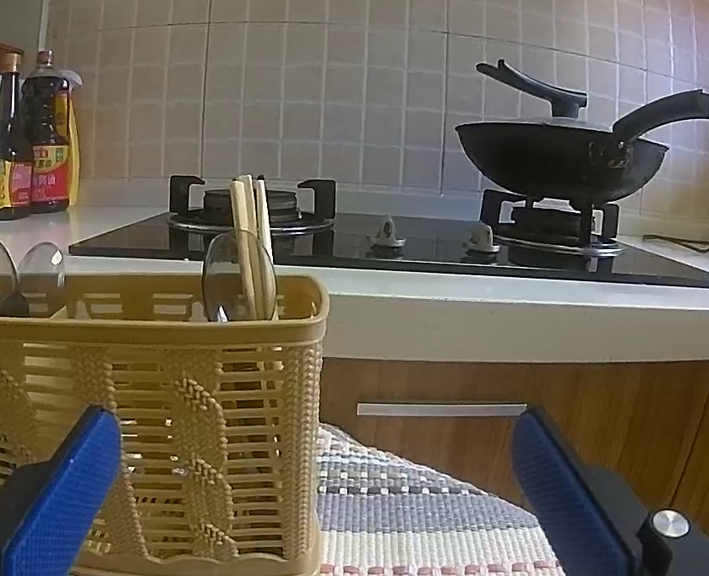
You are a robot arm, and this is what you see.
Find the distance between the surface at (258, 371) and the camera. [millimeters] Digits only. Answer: 196
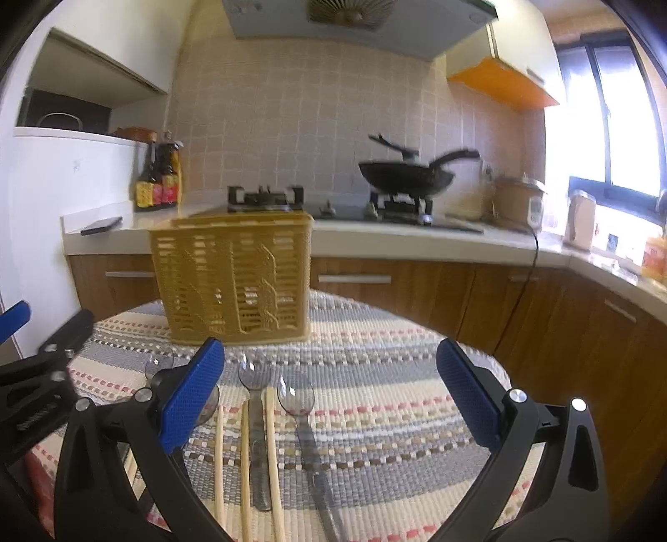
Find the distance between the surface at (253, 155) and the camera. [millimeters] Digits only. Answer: 903
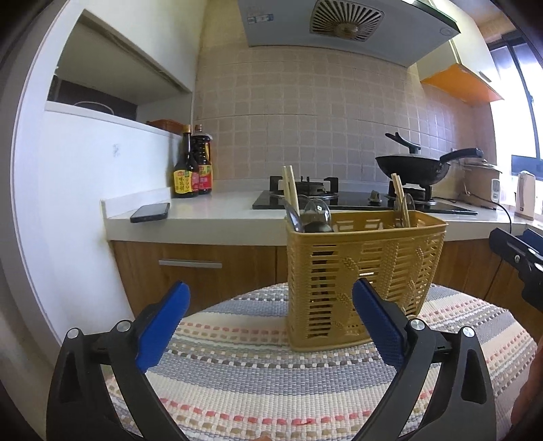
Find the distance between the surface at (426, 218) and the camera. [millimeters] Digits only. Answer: 213
